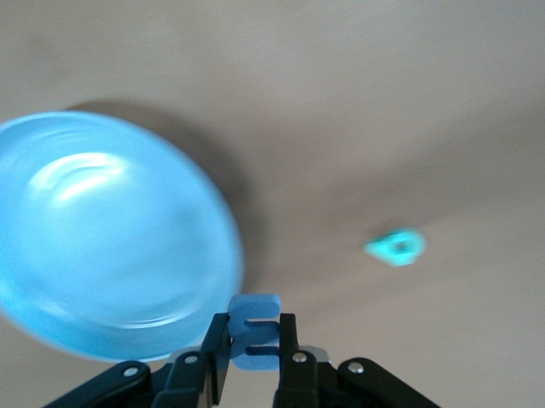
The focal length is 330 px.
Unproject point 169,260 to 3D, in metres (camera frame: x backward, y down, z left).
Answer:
(-0.249, 0.040, 0.080)

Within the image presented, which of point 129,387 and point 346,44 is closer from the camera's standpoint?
point 129,387

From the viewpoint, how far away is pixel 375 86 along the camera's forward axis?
7.86 inches

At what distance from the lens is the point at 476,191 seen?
0.727 feet

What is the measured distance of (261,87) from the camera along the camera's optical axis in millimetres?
203

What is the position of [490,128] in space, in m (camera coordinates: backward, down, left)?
(-0.206, -0.050, -0.136)

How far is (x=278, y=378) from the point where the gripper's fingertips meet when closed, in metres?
0.164

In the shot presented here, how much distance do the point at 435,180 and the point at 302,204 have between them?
90 millimetres

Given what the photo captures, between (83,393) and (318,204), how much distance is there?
169 mm

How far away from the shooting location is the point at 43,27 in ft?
0.645

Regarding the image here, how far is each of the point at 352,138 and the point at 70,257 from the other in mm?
229

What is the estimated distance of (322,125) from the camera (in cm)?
21.0

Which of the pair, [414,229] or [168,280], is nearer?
[414,229]

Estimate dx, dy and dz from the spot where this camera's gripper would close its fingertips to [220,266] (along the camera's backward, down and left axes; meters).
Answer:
(-0.077, -0.019, 0.029)

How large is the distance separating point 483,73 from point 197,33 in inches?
6.71

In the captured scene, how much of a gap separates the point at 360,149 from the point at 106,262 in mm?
207

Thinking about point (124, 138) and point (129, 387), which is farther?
point (124, 138)

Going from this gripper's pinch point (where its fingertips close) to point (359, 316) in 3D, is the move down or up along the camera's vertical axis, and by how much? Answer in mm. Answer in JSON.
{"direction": "down", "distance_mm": 26}

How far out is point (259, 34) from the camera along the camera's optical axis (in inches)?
7.57

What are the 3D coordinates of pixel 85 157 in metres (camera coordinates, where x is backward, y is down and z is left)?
(-0.222, -0.034, 0.128)

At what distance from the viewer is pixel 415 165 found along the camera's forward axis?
0.217 meters

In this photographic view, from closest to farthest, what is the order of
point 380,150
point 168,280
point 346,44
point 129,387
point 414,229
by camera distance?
1. point 129,387
2. point 346,44
3. point 380,150
4. point 414,229
5. point 168,280

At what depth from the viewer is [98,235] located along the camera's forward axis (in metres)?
0.245

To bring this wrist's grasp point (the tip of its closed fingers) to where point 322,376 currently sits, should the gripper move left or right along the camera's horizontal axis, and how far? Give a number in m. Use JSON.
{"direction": "right", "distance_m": 0.027}

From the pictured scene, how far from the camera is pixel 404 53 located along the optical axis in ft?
0.630

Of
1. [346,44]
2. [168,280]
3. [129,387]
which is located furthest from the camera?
[168,280]

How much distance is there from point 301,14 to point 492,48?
0.366 feet
